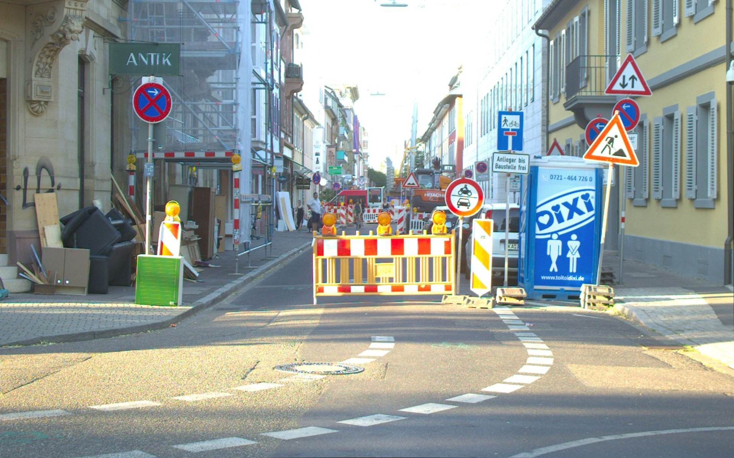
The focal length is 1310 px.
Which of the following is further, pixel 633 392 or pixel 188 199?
pixel 188 199

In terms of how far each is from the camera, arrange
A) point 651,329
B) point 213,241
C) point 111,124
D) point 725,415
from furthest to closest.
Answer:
1. point 213,241
2. point 111,124
3. point 651,329
4. point 725,415

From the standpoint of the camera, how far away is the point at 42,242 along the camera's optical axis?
2020 cm

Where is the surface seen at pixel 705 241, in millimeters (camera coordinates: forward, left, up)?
(25362, -6607, -329)

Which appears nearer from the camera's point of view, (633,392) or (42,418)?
(42,418)

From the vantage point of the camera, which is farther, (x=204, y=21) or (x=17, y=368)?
(x=204, y=21)

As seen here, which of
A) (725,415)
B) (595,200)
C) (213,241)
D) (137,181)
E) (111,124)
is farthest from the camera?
(213,241)

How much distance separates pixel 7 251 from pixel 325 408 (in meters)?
11.8

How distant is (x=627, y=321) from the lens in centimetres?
1855

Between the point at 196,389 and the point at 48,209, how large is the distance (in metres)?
10.4

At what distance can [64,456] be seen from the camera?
25.3ft

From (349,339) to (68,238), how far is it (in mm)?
7292

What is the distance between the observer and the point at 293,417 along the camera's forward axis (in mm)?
9265

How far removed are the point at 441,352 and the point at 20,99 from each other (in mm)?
9535

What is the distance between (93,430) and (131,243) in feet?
40.3

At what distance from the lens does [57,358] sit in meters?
13.0

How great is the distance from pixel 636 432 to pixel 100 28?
15.7 m

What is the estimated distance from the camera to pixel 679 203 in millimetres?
27573

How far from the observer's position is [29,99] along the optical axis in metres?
20.1

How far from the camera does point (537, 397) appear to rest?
10595mm

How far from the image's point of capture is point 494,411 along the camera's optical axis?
9873mm

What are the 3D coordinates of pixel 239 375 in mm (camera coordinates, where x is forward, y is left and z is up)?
(11473, 1095, -1320)

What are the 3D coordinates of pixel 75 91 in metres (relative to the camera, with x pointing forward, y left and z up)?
(20.90, 4.61, 2.10)
